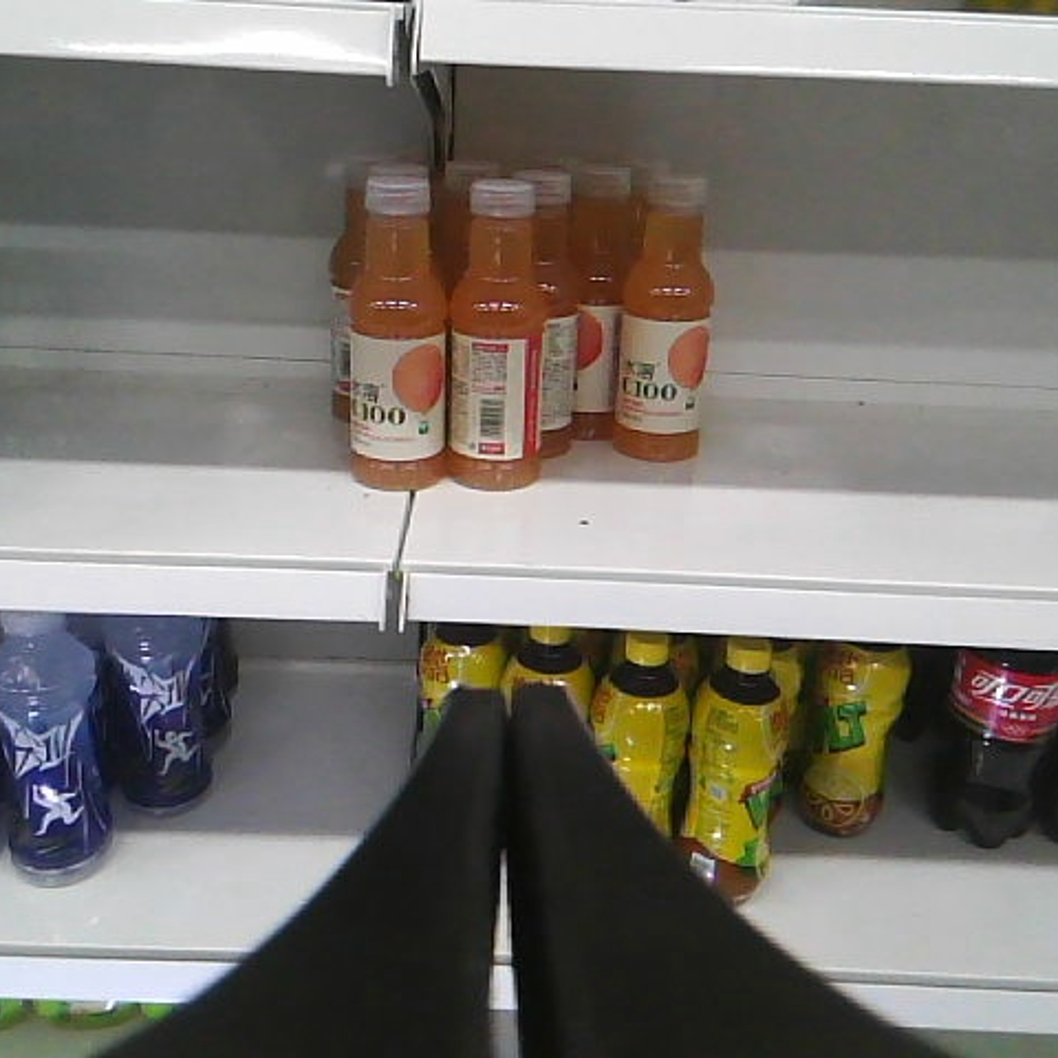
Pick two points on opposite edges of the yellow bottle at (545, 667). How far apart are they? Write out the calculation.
Physical size ≈ 5.9 cm
Opposite edges: (511, 659), (592, 679)
Size in pixels = sqrt((592 - 511)^2 + (679 - 659)^2) = 83 px
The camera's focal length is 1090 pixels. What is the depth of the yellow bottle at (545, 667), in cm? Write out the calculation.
Depth = focal length * physical size / size in pixels = 1090 * 5.9 / 83 = 77.5 cm
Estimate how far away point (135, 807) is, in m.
0.867
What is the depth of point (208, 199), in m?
0.881
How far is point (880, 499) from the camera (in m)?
0.745
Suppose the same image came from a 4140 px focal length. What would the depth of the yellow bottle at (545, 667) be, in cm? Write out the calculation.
Depth = focal length * physical size / size in pixels = 4140 * 5.9 / 83 = 294.3 cm
